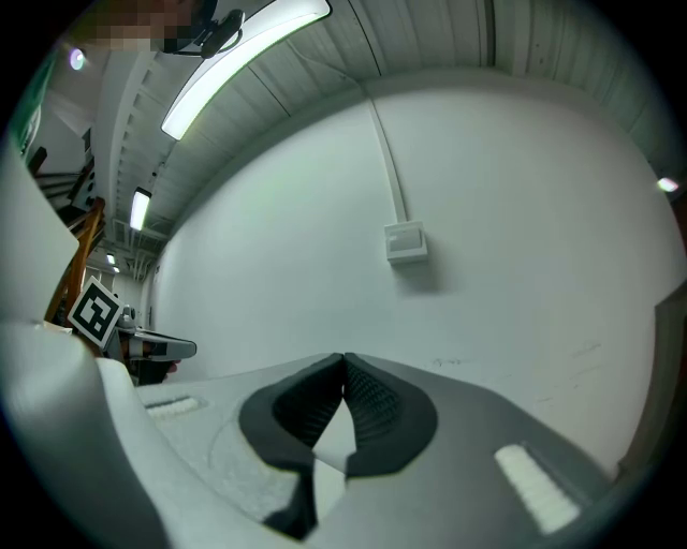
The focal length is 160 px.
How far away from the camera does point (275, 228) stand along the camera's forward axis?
1.930ft

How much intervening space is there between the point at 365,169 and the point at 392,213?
21.0cm

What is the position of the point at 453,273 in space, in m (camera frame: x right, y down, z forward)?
(0.244, -0.002, 0.326)

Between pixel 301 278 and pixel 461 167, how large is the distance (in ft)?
1.928

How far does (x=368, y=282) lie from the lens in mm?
399

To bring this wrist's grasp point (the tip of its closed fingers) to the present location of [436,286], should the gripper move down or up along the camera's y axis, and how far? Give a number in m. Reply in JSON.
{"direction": "up", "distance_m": 0.026}

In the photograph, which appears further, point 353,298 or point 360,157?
point 360,157

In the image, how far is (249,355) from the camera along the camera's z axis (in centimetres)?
50.5

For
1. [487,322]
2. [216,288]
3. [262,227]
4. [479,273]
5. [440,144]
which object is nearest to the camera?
[487,322]

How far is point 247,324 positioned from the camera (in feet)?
1.768

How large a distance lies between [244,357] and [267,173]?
89.5cm

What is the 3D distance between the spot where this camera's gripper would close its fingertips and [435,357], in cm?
30.6

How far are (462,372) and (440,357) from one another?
60mm

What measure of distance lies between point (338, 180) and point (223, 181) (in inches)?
47.63

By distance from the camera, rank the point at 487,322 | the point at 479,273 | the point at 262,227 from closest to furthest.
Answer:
the point at 487,322
the point at 479,273
the point at 262,227

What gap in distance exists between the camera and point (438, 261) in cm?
34.6

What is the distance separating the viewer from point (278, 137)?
85.2 centimetres

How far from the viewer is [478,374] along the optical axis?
254 mm

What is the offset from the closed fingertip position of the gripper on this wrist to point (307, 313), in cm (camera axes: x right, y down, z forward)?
(-10.1, 5.8, 34.0)

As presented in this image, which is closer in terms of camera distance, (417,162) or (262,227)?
(417,162)

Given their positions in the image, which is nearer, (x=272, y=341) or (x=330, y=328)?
(x=330, y=328)

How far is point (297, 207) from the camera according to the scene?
0.566 meters

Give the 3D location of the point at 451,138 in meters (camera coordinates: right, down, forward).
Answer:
(0.359, -0.462, 0.393)

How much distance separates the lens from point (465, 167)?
1.180 feet

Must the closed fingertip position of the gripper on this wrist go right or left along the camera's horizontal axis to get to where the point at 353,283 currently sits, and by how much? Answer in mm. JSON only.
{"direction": "right", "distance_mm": 28}

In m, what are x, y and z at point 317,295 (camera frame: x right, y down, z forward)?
(-0.079, 0.058, 0.448)

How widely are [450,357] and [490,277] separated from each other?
0.650 feet
